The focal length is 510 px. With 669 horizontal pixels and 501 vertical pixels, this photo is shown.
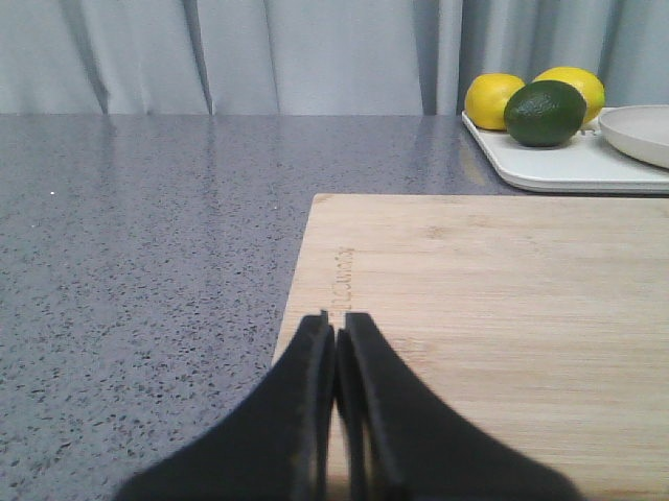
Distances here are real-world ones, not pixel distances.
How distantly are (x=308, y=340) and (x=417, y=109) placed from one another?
0.615 m

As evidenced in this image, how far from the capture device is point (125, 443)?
0.191 m

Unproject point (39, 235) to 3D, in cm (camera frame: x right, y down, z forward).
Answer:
(-20.3, 0.5, 35.4)

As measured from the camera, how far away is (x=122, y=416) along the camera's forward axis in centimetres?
20.3

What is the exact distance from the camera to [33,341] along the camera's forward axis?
9.72 inches

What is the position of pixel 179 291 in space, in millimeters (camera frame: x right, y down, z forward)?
(-87, 36, 286)

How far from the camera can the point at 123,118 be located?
2.195ft

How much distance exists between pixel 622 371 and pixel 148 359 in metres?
0.200

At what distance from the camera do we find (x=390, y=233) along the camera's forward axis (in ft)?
1.035

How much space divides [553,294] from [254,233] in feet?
0.638

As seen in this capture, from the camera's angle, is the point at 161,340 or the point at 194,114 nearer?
the point at 161,340

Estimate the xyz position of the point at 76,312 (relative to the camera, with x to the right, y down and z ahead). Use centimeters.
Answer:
(-13.4, 4.4, 26.9)

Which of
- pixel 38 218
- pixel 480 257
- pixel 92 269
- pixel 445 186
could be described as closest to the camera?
pixel 480 257

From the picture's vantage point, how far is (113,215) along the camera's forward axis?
0.383 metres

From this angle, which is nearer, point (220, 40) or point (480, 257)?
point (480, 257)

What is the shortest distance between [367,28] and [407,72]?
0.074m

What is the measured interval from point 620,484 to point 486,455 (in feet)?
0.416

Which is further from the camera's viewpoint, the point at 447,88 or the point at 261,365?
the point at 447,88

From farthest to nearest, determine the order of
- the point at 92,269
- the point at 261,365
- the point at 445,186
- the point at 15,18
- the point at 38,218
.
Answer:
1. the point at 15,18
2. the point at 445,186
3. the point at 38,218
4. the point at 92,269
5. the point at 261,365

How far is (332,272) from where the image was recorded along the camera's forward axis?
10.71 inches

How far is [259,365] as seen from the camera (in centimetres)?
22.9

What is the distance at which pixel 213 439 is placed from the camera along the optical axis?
0.220ft

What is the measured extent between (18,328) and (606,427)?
26.4 cm
